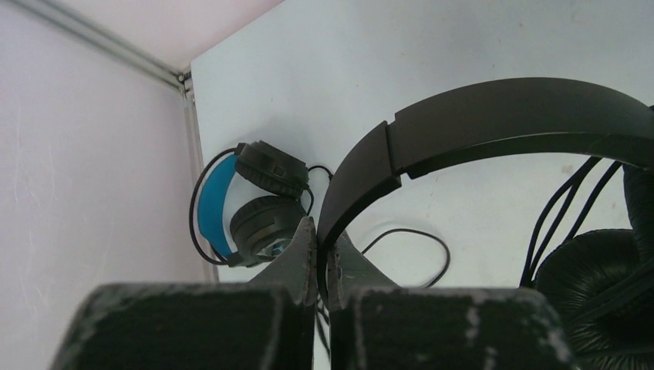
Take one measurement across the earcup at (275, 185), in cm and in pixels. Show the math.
True span ~ 9.0 cm
Edge pixels: (235, 168), (299, 196)
Span in pixels = sqrt((299 - 235)**2 + (196 - 168)**2) = 70 px
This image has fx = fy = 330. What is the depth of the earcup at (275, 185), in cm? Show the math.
Distance from the camera = focal length * true span / span in pixels = 330 * 9.0 / 70 = 42.4 cm
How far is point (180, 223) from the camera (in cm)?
59.7
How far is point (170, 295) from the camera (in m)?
0.034
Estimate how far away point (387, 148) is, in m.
0.091
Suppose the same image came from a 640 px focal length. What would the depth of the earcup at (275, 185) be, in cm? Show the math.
Distance from the camera = focal length * true span / span in pixels = 640 * 9.0 / 70 = 82.3 cm
